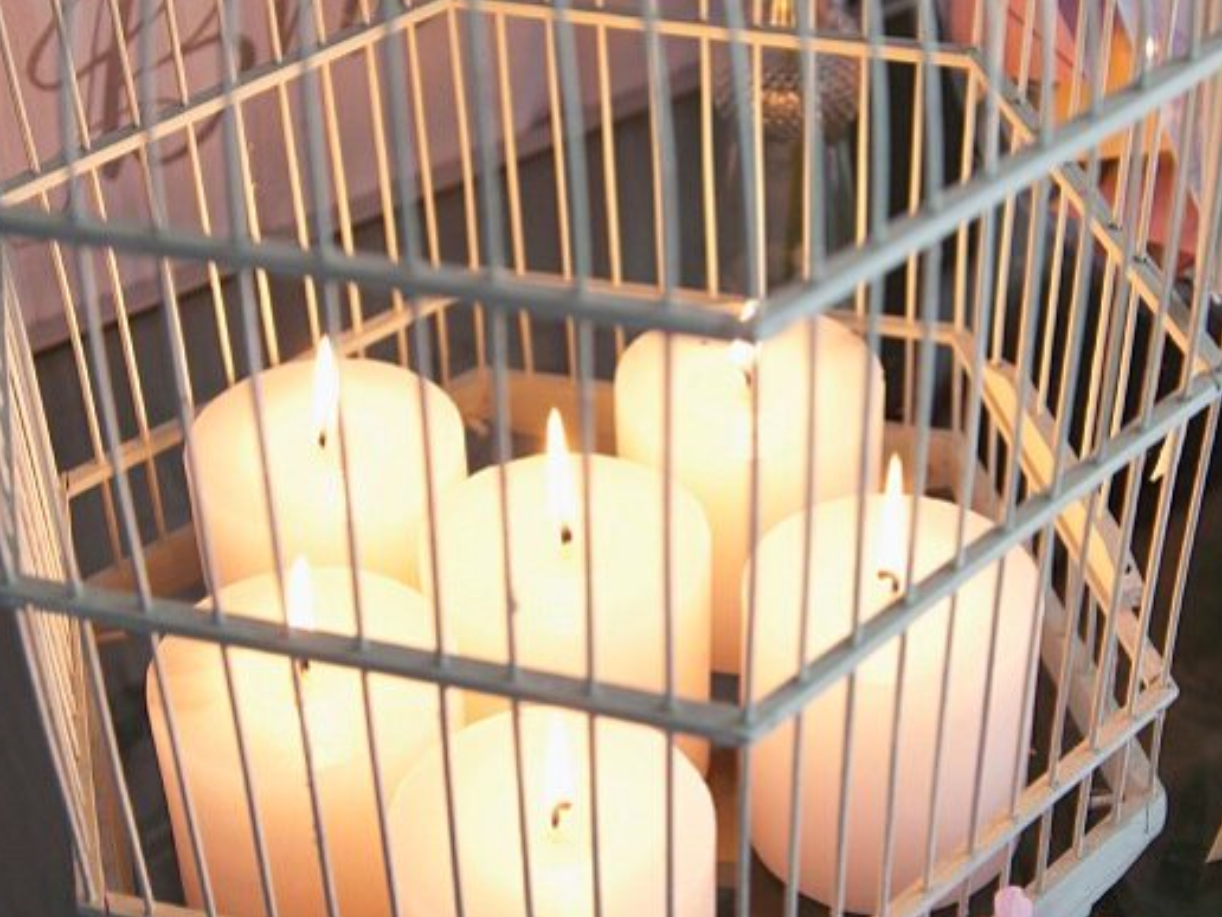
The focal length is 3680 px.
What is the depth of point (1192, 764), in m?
0.87
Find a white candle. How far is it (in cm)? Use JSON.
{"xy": [889, 700], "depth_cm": 77.0}
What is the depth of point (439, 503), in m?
0.82
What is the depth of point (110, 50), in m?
0.97
